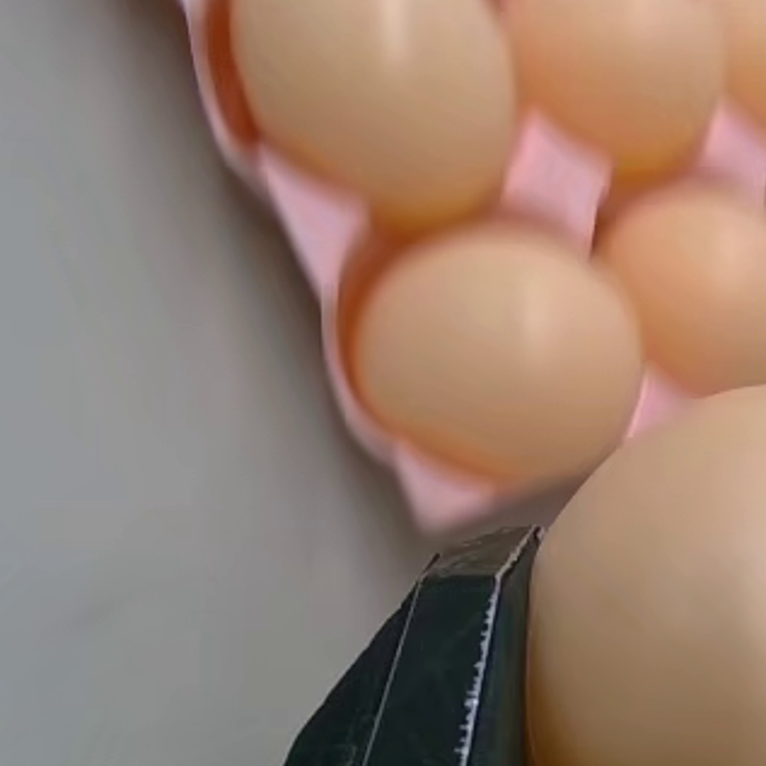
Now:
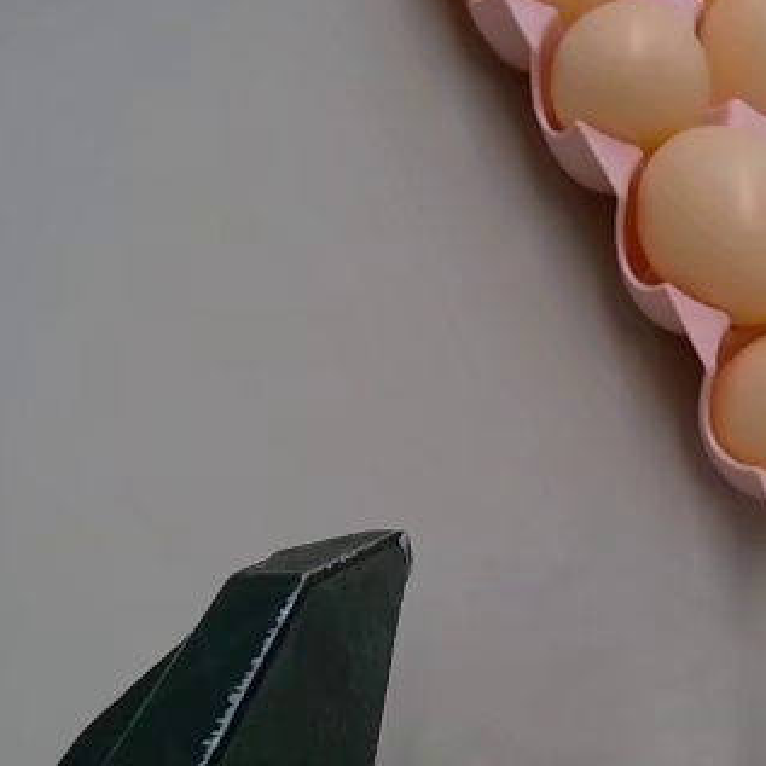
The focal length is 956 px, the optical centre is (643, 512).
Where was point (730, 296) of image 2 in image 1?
[370, 171]
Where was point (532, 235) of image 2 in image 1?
[102, 65]
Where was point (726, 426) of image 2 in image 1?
[364, 375]
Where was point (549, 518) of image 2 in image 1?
[69, 520]
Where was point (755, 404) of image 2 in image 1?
[401, 347]
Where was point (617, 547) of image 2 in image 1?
[189, 562]
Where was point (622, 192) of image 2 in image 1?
out of view
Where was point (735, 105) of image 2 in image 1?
out of view
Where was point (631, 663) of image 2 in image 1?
[192, 751]
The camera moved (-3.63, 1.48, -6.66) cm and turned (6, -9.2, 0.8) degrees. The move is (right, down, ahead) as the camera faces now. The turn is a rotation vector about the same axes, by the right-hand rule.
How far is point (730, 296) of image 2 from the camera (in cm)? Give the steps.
In image 1: (370, 171)
Lens distortion: small
With the camera's turn undone = (370, 171) rotated by (-6, 9.2, -0.8) degrees = (532, 292)
Parallax in x = 532 - 730 = -198 px
Pixels from centre = 532 - 643 = -111 px
Depth = (focal length * move right - pixels from centre * move ahead) / parallax = (956 * (-3.63) - (-111) * (-6.66)) / (-198) = (-3470.28 - 739.26) / (-198) = -4209.54 / (-198) = 21.3 cm
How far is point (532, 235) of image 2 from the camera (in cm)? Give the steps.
In image 1: (102, 65)
Lens distortion: too large to triangulate
Depth by eye: about 24.3 cm
